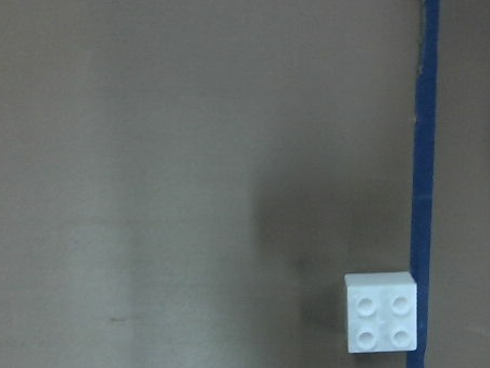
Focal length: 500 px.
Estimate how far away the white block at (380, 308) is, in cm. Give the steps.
Actual span: about 3.5 cm
Endpoints: (380, 274), (382, 351)
Apparent span = sqrt((382 - 380)^2 + (351 - 274)^2) = 77 px
Depth = focal length * actual span / apparent span = 500 * 3.5 / 77 = 22.7 cm
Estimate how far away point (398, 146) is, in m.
0.24
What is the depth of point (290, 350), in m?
0.25
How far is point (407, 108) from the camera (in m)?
0.23
